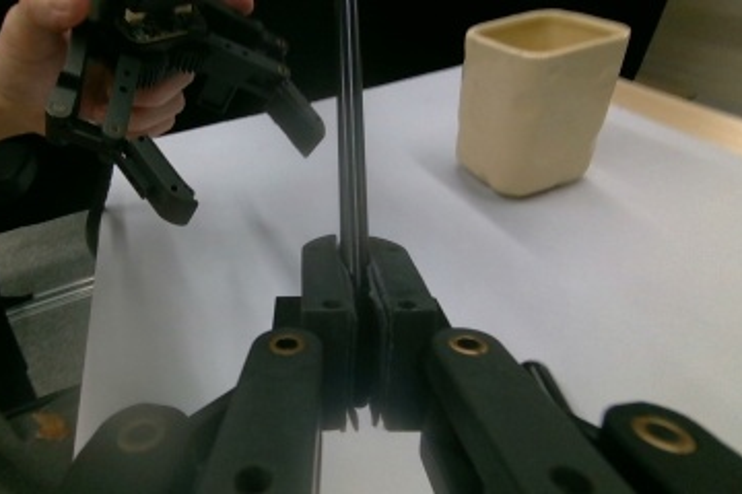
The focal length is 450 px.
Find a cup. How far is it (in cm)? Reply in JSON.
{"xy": [543, 60], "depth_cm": 26.8}
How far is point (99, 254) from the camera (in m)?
0.354
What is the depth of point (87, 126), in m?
0.193
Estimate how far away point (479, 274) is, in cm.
28.3
